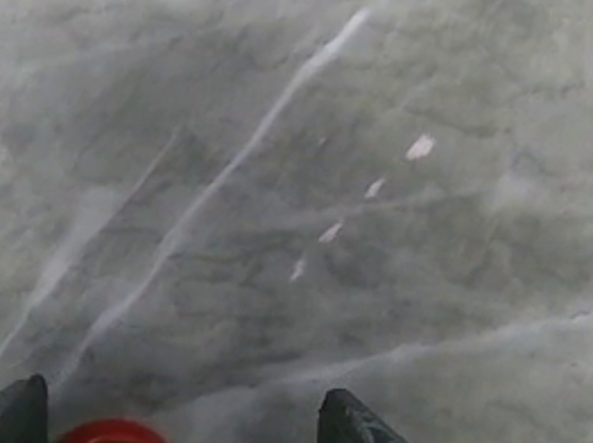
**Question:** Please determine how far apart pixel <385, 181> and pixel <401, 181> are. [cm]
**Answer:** 0.3 centimeters

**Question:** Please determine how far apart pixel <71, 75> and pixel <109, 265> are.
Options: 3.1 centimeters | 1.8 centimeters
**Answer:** 3.1 centimeters

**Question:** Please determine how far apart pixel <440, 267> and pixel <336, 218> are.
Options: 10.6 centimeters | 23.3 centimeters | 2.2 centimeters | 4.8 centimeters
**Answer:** 2.2 centimeters

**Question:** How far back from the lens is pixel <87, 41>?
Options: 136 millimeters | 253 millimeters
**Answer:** 136 millimeters

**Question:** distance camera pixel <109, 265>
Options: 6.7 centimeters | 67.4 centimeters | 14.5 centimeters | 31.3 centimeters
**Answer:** 14.5 centimeters

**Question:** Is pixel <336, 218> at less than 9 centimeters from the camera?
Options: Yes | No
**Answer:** No

